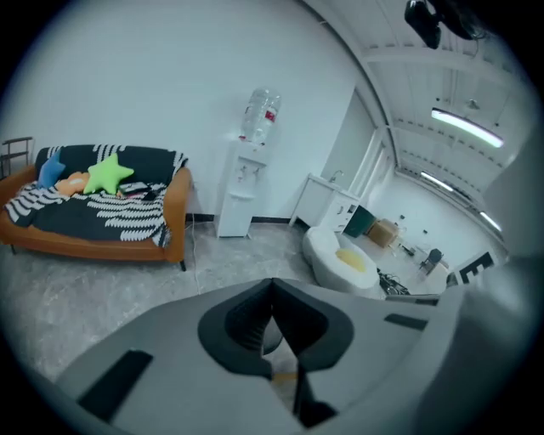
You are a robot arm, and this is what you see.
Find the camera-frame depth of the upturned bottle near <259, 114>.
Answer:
Around 31 inches.
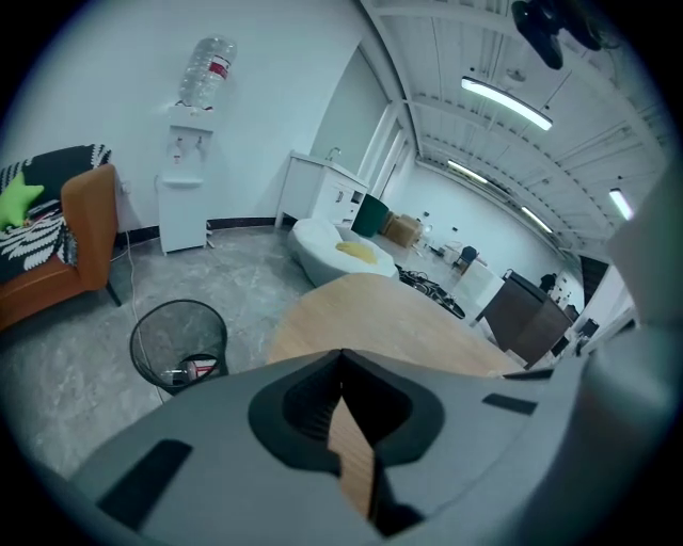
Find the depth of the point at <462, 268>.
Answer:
Around 165 inches.
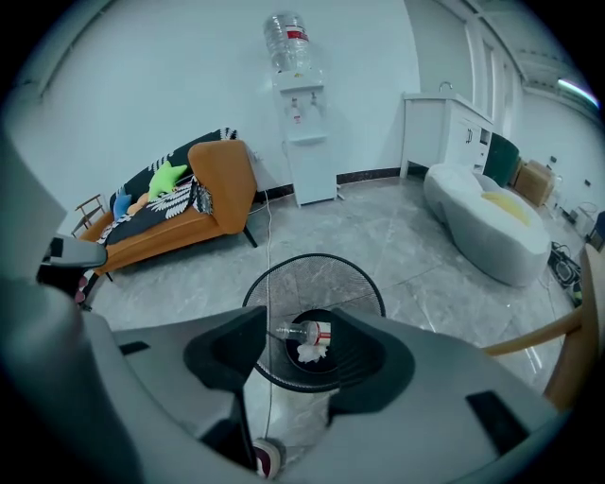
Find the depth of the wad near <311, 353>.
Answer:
Around 13 inches.
